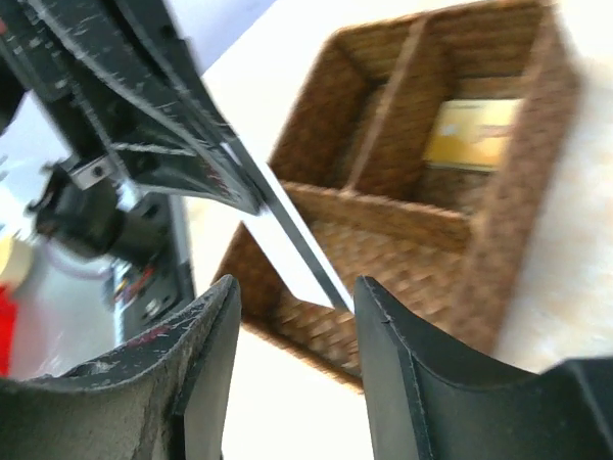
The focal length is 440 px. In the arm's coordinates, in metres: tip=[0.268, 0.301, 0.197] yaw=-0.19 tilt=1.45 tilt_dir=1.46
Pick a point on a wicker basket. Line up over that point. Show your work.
Wicker basket: pixel (423, 227)
Where the gripper would land: (467, 381)
Gap right in the image: about 0.004 m
Gap up in the image: about 0.085 m
Image right, in the arm's axes = (cos(yaw), sin(yaw)) = (cos(-0.19), sin(-0.19)) = (0.982, -0.189)
Image up, in the arm's axes = (-sin(yaw), cos(yaw)) = (0.189, 0.982)
Move = gap right * image right + gap up * image up = 0.004 * (0.982, -0.189) + 0.085 * (0.189, 0.982) = (0.020, 0.083) m
New position = tip + move = (0.268, 0.301) + (0.020, 0.083) = (0.288, 0.384) m
Length of the move = sqrt(0.020^2 + 0.083^2) = 0.085 m
Lined up before moving (within 0.02 m)? 0.085 >= 0.02, so no
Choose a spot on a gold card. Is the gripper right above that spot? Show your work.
Gold card: pixel (471, 132)
Where the gripper would land: (467, 381)
Gap right in the image: about 0.042 m
Gap up in the image: about 0.171 m
Image right, in the arm's axes = (cos(yaw), sin(yaw)) = (cos(-0.19), sin(-0.19)) = (0.982, -0.189)
Image up, in the arm's axes = (-sin(yaw), cos(yaw)) = (0.189, 0.982)
Move = gap right * image right + gap up * image up = 0.042 * (0.982, -0.189) + 0.171 * (0.189, 0.982) = (0.074, 0.160) m
New position = tip + move = (0.268, 0.301) + (0.074, 0.160) = (0.342, 0.461) m
Length of the move = sqrt(0.074^2 + 0.160^2) = 0.176 m
Lined up (within 0.02 m)? 0.176 >= 0.02, so no
